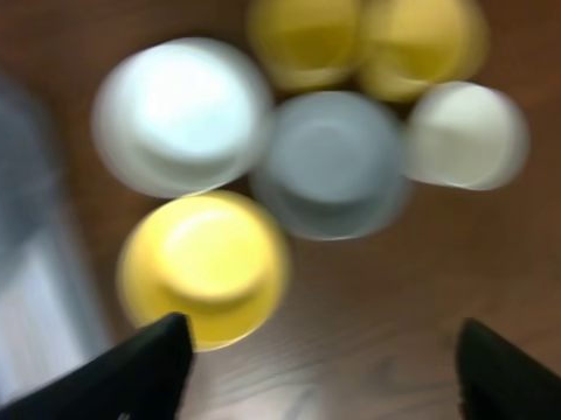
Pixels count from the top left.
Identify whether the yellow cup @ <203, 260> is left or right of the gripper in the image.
left
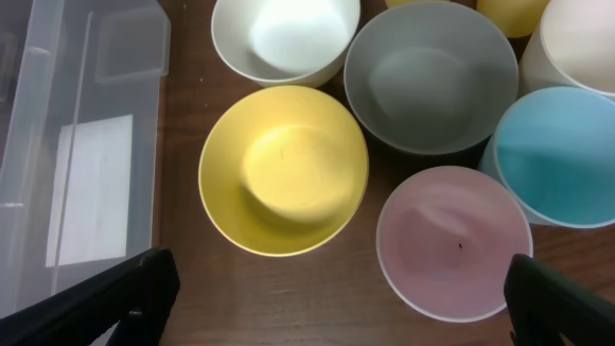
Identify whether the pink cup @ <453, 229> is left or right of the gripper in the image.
right
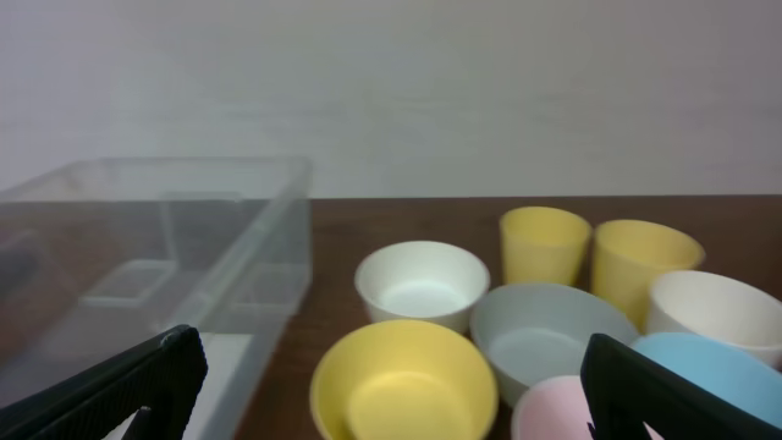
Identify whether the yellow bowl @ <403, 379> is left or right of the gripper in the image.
right
